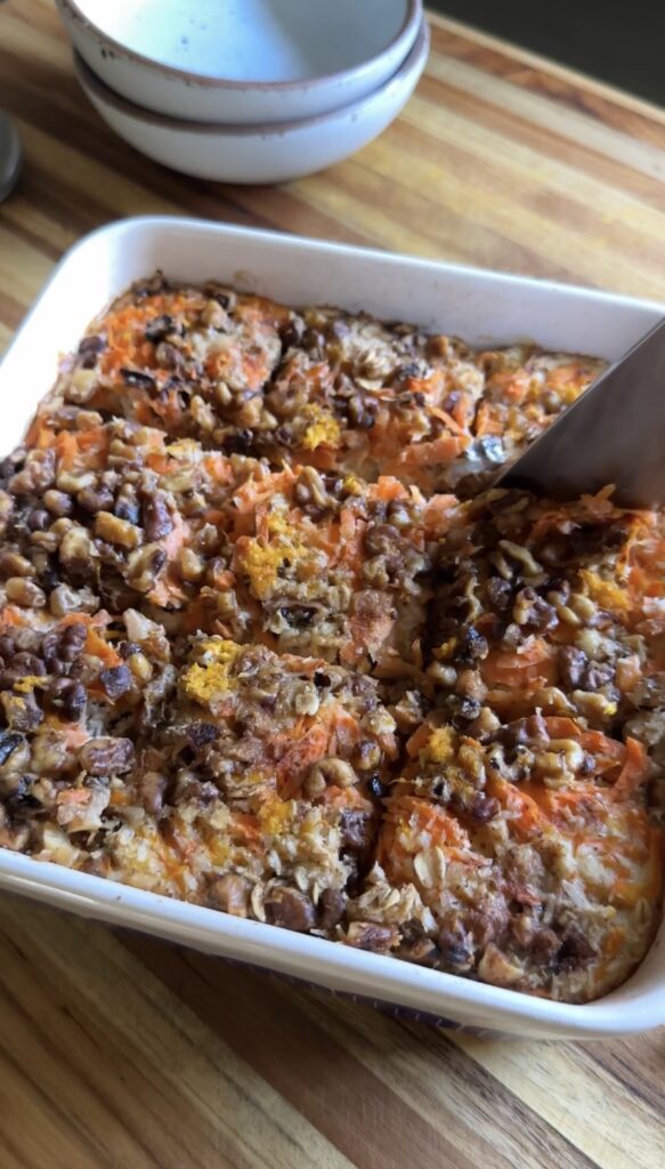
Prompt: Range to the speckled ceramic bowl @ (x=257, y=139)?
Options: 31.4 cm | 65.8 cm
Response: 65.8 cm

